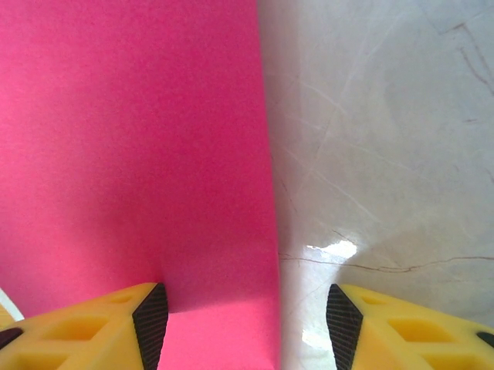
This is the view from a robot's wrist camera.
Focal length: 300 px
<question>Do you know how far the fingertips are from the pink sheet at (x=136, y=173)? Reply in plain English.</question>
<answer>The pink sheet is 53 millimeters away.</answer>
